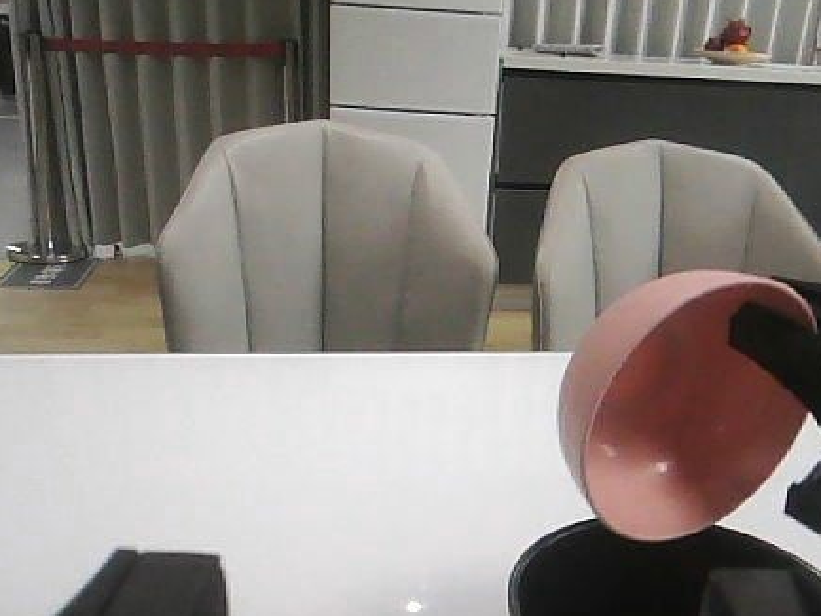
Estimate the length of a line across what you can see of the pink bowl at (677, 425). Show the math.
Real span ≈ 12.4 cm
Opposite edges: (668, 536), (697, 271)
Span in pixels = √((697 - 668)² + (536 - 271)²) = 267 px
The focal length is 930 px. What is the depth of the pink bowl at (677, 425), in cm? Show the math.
Depth = focal length · real span / span in pixels = 930 · 12.4 / 267 = 43.2 cm
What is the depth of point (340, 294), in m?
1.44
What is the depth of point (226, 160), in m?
1.36
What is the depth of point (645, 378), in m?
0.45
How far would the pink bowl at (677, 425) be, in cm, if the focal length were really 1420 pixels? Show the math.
Depth = focal length · real span / span in pixels = 1420 · 12.4 / 267 = 65.9 cm
